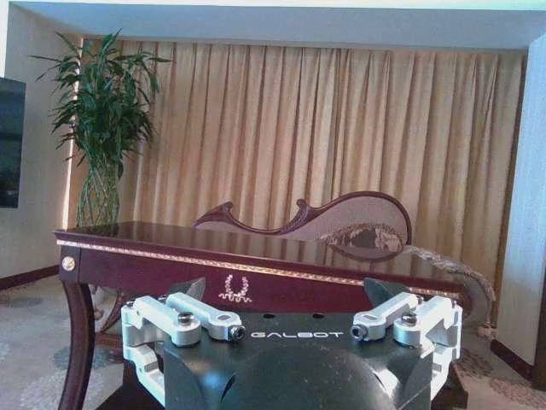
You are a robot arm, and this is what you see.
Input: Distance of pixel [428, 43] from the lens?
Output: 2.611m
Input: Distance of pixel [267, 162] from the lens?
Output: 3.072m
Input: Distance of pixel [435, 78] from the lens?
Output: 2.883m
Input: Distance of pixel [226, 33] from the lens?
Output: 2.785m
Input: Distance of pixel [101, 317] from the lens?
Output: 1.802m
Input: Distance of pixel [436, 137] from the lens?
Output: 2.879m
